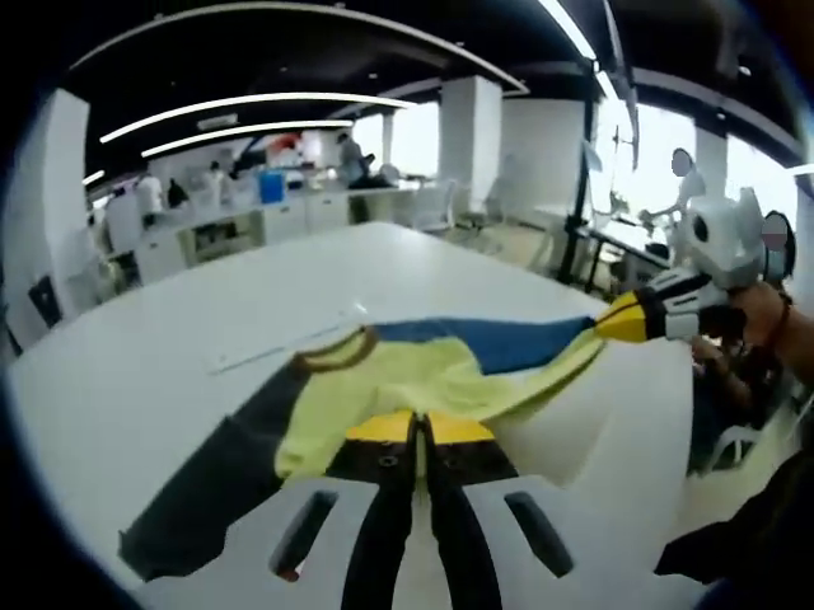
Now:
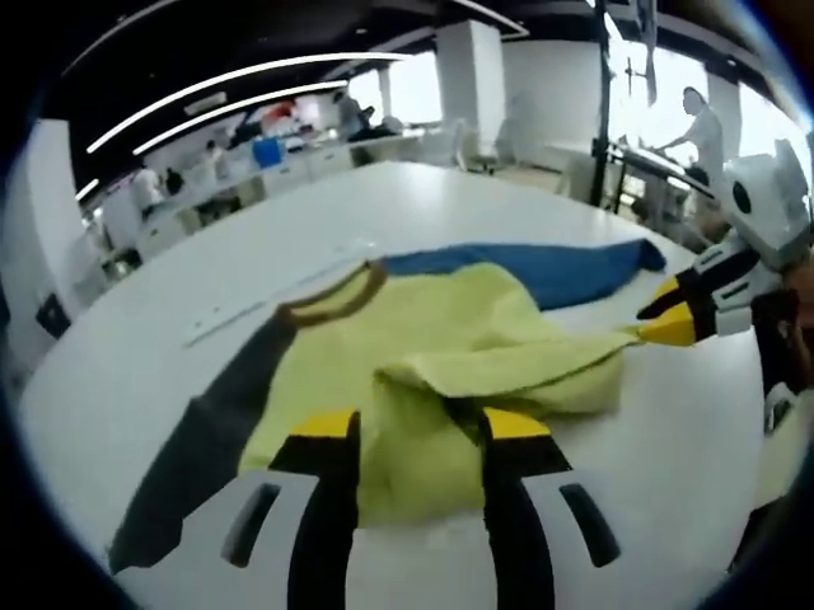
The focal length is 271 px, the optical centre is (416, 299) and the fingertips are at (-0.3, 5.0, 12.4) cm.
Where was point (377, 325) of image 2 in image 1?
[371, 376]
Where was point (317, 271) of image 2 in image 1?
[323, 328]
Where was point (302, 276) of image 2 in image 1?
[310, 331]
